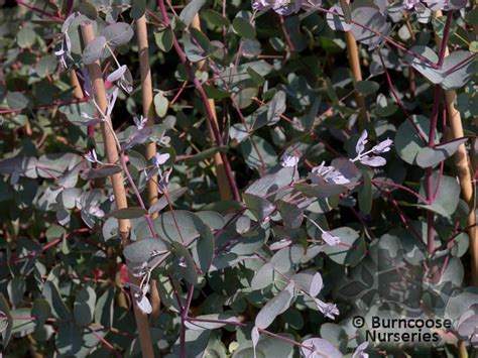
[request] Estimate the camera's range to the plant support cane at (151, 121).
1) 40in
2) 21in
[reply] 1
